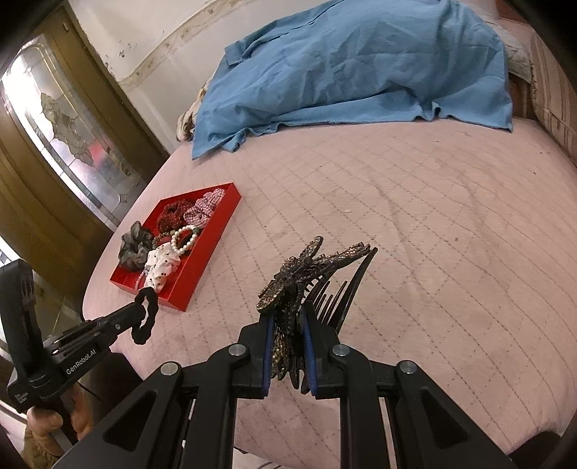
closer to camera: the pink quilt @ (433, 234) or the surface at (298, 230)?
The pink quilt @ (433, 234) is nearer.

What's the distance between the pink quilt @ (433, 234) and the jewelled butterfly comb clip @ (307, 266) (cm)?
About 18.9 cm apart.

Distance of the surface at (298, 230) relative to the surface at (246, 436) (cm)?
Roughly 26.2 cm in a straight line.

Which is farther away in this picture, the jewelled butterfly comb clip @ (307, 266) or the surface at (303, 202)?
Probably the surface at (303, 202).

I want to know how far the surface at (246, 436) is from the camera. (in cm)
16.1 cm from the camera.

